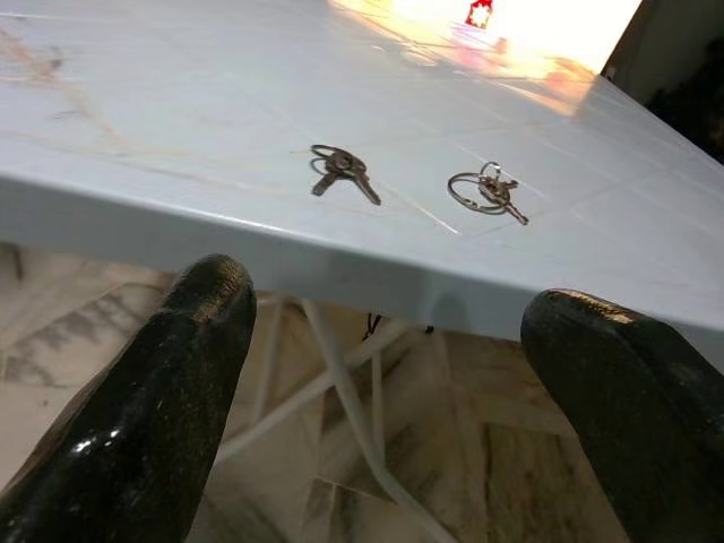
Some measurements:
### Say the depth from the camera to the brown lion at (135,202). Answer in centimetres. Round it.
Not in this picture

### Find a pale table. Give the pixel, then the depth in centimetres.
(137,103), 28 centimetres

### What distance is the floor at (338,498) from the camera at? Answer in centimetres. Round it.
Roughly 83 centimetres

